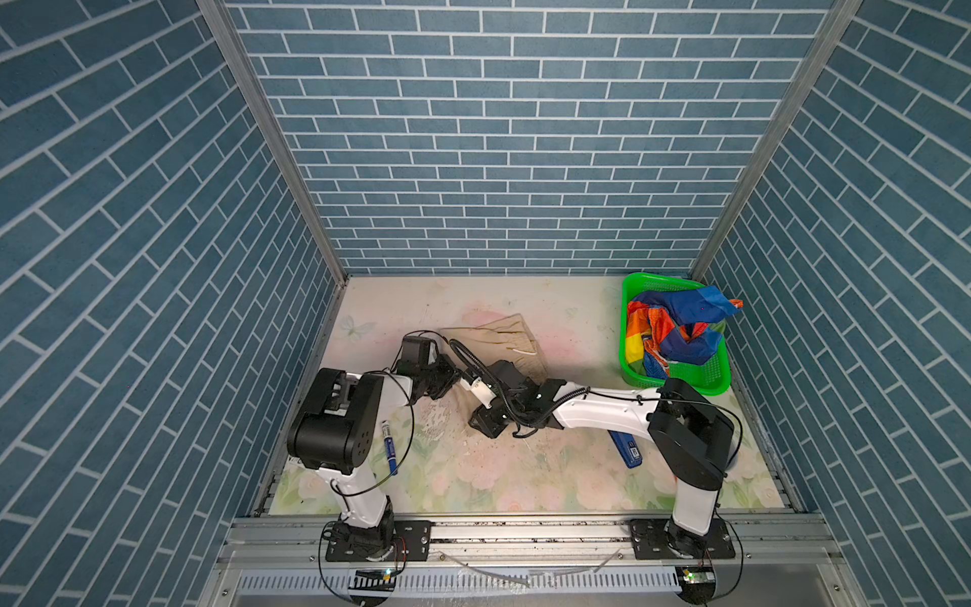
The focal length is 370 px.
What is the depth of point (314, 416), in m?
0.507
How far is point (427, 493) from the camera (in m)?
0.815
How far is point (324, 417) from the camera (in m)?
0.507
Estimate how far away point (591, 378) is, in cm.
99.8
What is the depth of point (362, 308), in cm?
115.7
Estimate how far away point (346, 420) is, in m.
0.501
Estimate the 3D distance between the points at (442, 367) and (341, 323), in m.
0.412
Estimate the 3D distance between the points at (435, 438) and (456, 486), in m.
0.124
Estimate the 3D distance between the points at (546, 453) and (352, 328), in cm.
66.5
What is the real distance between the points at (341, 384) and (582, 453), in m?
0.574
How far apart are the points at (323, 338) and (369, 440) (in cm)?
71.9
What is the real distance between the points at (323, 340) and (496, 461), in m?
0.657
